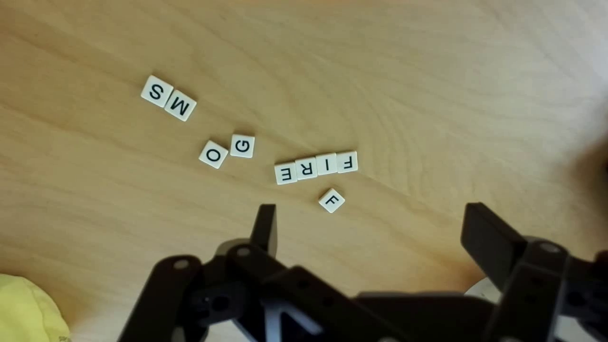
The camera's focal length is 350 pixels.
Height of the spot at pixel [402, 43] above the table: 0.0 cm.
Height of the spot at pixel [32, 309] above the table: 2.3 cm.
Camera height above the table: 29.1 cm.
